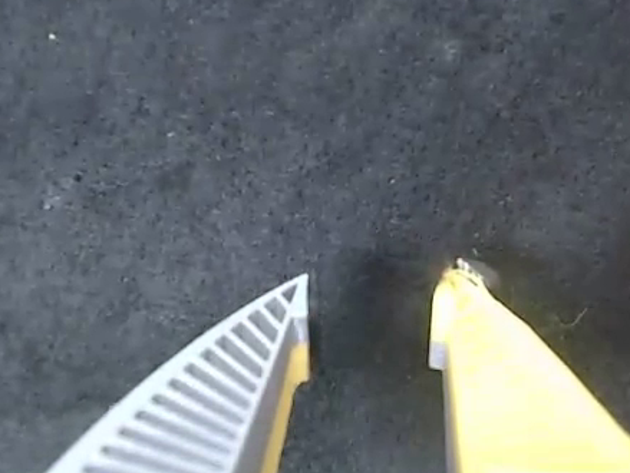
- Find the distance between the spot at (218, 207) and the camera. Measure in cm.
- Roughly 13.6 cm
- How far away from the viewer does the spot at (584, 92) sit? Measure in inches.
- Roughly 4.8 in
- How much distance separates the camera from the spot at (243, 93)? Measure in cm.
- Roughly 13.2 cm
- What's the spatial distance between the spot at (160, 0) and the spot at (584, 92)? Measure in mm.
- Roughly 86 mm
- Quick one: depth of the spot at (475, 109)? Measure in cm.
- Roughly 12.6 cm
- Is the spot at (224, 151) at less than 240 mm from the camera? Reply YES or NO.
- YES
